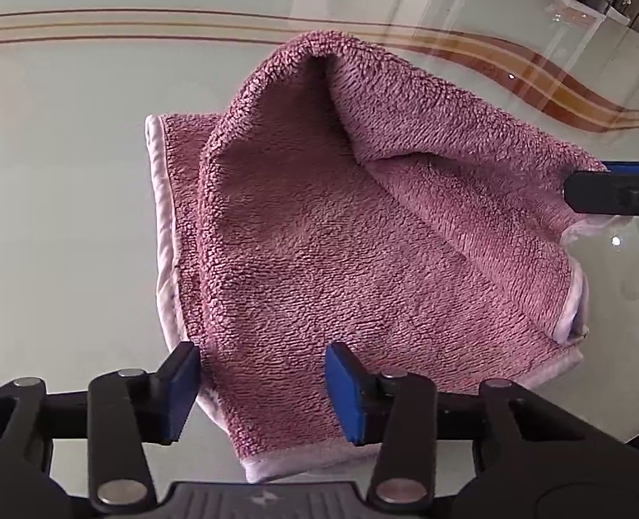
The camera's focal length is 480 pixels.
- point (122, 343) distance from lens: 0.169 m.
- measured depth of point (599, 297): 0.268 m.
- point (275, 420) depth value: 0.149 m.
